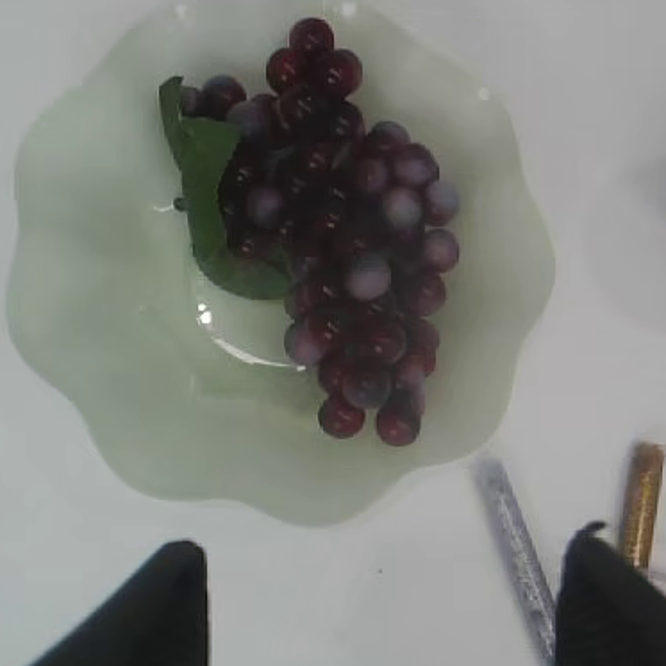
1. Estimate how far from the lens the plate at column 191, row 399 is.
about 385 millimetres
2. Compute the distance from the fingertips to the grape at column 338, row 416.
about 219 millimetres
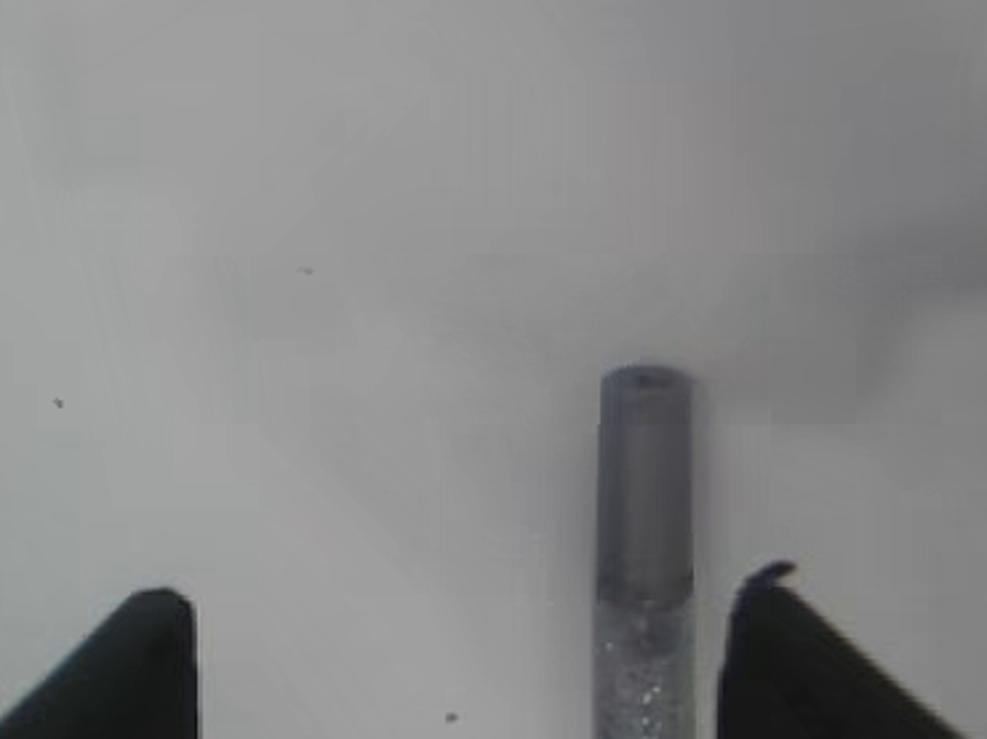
3. Estimate how far from the lens the glitter glue tube is.
about 186 millimetres
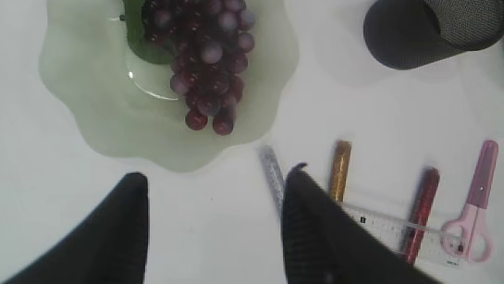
4. Estimate how far from the lens the plate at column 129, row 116 is.
about 409 millimetres
